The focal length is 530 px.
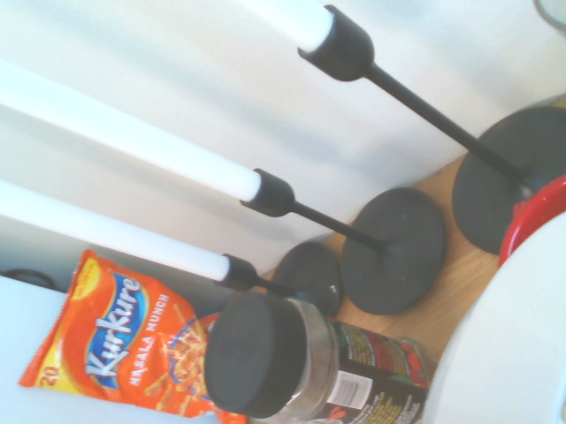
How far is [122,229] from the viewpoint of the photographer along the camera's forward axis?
37.3cm

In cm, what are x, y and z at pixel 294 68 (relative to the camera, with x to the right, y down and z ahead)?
(0.6, -9.1, 34.9)

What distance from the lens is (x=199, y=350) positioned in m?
0.542

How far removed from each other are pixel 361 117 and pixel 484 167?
0.092m

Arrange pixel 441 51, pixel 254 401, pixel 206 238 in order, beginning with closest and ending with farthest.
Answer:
pixel 254 401, pixel 441 51, pixel 206 238

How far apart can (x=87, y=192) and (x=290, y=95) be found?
0.695 ft

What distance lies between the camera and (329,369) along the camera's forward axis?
0.278m

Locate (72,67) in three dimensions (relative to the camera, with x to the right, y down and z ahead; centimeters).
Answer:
(-13.9, -9.2, 35.4)

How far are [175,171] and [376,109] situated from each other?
0.152 meters

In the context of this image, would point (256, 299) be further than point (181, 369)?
No

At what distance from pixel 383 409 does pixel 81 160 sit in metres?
0.294

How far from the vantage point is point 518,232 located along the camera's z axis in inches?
10.31

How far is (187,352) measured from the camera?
1.764 ft

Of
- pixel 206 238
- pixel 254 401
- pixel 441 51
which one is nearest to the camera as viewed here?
pixel 254 401

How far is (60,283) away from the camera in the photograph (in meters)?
0.617

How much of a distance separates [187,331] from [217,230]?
11.3 centimetres

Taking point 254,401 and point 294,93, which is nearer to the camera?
point 254,401

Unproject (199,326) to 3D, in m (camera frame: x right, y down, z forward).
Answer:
(-0.088, 0.123, 0.556)

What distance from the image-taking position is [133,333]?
0.528 meters

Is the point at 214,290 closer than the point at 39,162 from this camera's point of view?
No

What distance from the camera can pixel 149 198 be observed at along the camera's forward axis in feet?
1.553

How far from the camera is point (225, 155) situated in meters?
0.420

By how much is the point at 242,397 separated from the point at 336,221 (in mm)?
154
